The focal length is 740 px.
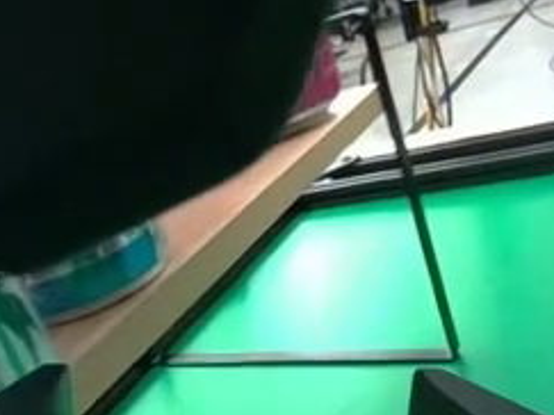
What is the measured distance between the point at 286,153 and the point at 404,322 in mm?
196

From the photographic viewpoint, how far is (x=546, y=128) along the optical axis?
63.1cm

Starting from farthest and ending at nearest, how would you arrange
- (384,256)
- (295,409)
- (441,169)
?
1. (441,169)
2. (384,256)
3. (295,409)

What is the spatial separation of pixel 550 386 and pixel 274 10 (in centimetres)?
34.9

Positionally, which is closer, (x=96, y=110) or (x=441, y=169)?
(x=96, y=110)

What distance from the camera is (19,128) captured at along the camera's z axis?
0.03 meters

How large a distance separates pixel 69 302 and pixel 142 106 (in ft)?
0.52

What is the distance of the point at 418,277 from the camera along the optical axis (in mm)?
489

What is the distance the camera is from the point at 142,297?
0.19m

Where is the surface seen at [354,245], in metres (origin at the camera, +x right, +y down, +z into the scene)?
(0.056, 0.029, 0.569)

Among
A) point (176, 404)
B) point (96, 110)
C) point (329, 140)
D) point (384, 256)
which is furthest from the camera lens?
point (384, 256)

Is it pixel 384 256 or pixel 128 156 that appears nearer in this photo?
pixel 128 156

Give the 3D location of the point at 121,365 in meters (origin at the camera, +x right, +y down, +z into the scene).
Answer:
(-0.038, 0.039, 0.177)

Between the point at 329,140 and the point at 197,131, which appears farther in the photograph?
the point at 329,140

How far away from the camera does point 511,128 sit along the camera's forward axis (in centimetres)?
66.1

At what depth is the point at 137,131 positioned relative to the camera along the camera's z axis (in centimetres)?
3.3

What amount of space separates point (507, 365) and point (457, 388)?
11.51 inches

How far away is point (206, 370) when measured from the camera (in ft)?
1.51

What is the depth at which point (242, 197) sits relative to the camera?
243 millimetres

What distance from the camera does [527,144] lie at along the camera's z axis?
0.63 meters

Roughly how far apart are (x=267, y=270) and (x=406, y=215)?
4.56 inches

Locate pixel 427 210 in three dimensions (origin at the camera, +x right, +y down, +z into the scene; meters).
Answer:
(0.112, 0.004, 0.587)
